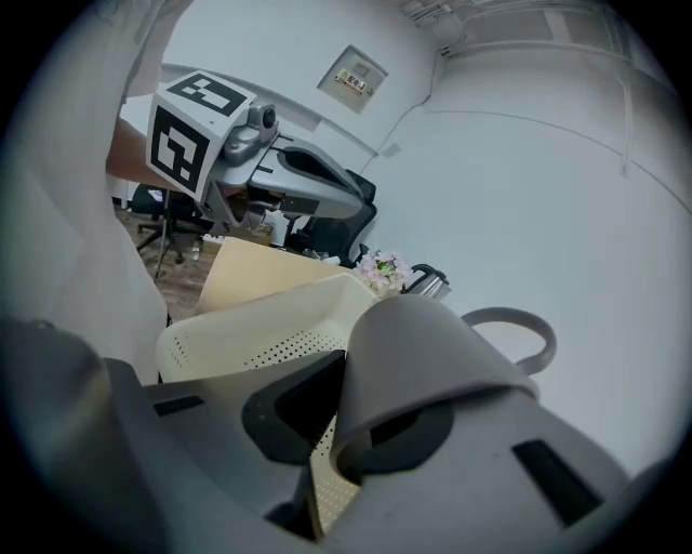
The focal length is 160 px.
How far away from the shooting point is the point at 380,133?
1.211 m

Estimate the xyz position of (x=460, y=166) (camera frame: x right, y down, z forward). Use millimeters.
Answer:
(687, -672, 779)

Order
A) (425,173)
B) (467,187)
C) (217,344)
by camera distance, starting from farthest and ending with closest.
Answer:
(425,173)
(467,187)
(217,344)

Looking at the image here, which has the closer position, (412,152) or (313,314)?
(313,314)

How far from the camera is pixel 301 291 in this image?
26.6cm

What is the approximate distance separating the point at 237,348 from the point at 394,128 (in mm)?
1877

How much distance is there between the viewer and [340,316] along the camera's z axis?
402mm

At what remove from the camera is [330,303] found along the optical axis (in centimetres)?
38.1

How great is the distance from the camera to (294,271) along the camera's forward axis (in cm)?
48.8

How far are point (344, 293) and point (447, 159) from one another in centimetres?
114.7

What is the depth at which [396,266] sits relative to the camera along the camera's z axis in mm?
545

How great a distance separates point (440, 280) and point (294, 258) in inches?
23.15

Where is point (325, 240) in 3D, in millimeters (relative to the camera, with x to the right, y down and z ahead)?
(-176, -265, 1238)

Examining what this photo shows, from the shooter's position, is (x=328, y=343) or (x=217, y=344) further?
(x=328, y=343)

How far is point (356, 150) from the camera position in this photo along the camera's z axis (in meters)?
1.300

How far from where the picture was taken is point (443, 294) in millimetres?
647

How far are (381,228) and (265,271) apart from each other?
1.015 metres

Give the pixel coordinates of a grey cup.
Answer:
[434, 345]
